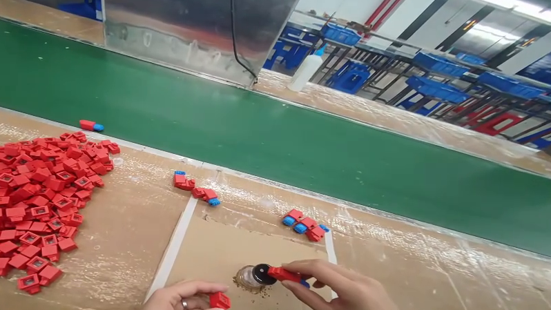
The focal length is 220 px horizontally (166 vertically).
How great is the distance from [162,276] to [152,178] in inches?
8.88

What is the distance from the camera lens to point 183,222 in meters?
0.316

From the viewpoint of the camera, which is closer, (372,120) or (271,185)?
(271,185)

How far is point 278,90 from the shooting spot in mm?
1112

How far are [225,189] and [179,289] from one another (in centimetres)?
26.2

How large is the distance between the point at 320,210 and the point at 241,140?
0.318 meters

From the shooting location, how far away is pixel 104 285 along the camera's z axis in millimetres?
184

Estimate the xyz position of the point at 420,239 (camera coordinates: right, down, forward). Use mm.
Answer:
(304, 252, 590)

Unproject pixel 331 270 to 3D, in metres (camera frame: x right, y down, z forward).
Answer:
(0.061, 0.161, 0.242)

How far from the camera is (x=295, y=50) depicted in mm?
4744

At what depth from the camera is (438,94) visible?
3.945 metres

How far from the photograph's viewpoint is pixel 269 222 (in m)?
0.414

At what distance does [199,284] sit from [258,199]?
0.260m

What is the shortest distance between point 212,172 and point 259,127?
1.148ft

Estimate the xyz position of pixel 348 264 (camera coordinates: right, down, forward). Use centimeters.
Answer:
(13.0, 25.5, 41.8)

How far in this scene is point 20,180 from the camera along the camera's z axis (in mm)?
202

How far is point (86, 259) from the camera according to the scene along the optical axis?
0.649 ft

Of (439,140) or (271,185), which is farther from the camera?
(439,140)

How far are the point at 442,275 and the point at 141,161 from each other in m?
0.658

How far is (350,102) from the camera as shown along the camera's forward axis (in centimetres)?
134.0
